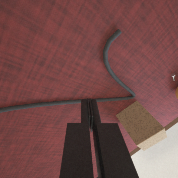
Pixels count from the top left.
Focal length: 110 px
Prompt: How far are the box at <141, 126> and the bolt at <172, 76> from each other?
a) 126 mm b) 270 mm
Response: a

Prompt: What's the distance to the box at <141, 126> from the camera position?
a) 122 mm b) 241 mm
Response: b

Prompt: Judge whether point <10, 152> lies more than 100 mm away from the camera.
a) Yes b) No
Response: a

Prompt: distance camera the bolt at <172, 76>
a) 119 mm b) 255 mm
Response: b

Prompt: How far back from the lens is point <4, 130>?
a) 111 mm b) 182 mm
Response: b

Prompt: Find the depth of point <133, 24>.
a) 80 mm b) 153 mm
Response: b

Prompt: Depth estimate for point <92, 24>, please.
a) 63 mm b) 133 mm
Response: b

